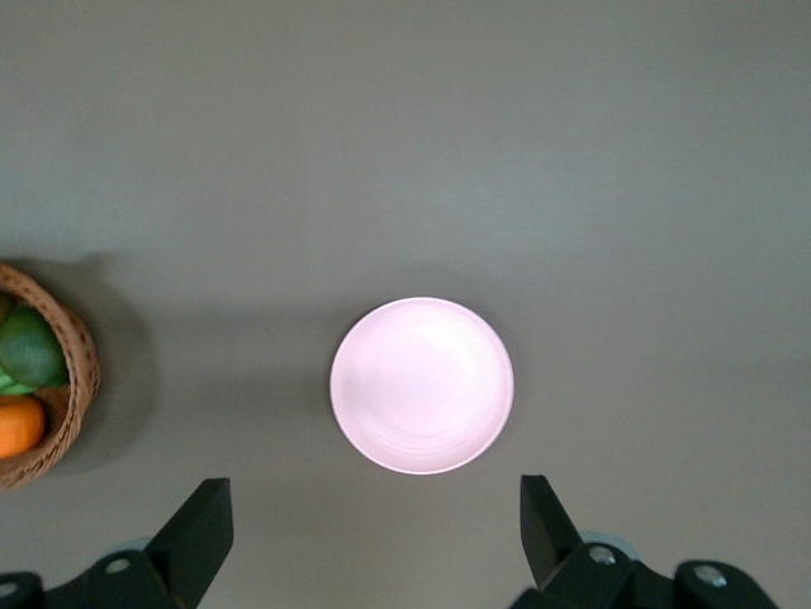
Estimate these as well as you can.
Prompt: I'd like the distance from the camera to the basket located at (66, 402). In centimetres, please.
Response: 54.8 centimetres

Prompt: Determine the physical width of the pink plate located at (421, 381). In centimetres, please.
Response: 19.6 centimetres

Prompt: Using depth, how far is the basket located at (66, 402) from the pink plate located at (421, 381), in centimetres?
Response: 40.1 centimetres

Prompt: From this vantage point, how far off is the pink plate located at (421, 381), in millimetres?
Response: 551 millimetres

